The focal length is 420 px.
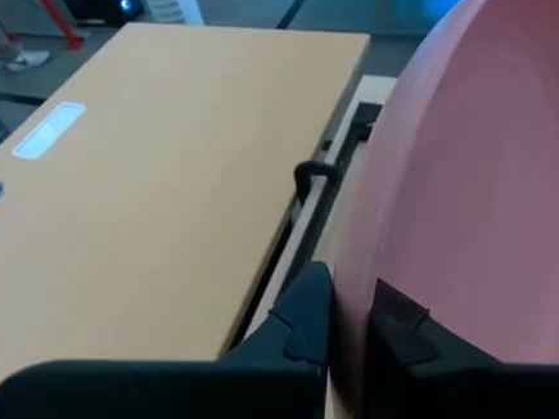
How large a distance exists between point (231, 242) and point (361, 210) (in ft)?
1.975

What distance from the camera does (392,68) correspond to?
212.3 cm

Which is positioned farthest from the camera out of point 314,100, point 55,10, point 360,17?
point 55,10

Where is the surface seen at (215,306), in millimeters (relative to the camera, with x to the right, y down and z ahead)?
(-93, 142, 611)

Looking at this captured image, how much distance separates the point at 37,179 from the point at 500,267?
3.047 feet

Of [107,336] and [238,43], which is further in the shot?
[238,43]

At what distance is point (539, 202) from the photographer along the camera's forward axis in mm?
163

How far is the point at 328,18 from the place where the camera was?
2.532 metres

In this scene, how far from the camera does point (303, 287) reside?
8.7 centimetres

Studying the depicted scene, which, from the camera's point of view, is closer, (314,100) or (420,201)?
(420,201)

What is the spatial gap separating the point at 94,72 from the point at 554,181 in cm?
116.4

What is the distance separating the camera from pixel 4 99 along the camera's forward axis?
2.583m

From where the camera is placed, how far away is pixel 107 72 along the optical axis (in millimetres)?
1092

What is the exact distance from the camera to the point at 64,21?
2961 millimetres

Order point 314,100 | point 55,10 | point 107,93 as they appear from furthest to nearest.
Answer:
point 55,10 → point 107,93 → point 314,100

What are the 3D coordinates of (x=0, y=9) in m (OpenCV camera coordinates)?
(-2.240, -1.608, 3.412)

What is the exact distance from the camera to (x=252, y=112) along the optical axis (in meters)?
0.871

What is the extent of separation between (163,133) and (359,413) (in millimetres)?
872

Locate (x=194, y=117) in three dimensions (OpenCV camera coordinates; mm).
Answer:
(-180, -197, 899)

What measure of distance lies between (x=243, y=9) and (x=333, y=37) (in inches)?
81.97

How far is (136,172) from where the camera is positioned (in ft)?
2.708

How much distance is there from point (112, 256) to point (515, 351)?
2.165 feet

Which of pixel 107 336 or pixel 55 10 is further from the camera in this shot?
pixel 55 10
